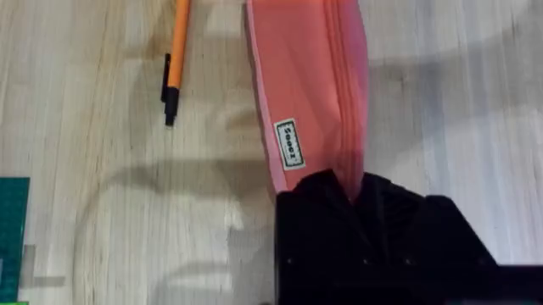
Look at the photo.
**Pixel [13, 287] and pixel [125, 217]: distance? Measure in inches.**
Just about 3.7 inches.

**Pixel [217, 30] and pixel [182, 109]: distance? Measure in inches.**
Just about 3.2 inches.

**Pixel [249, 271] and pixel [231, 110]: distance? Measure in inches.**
Just about 5.4 inches.

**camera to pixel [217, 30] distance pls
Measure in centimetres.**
I'd say 28.3 centimetres.

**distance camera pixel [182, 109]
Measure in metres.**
It's 0.269 metres away.

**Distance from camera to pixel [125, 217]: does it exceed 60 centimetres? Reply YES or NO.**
NO

